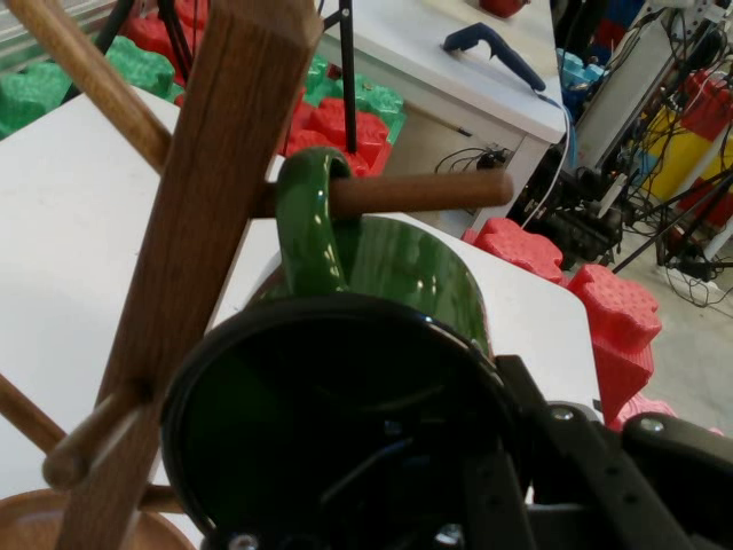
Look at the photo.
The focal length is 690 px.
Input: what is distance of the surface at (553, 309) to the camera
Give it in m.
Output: Approximately 0.77 m.
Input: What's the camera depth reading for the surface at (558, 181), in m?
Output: 2.09 m.
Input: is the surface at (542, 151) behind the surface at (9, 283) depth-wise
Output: yes
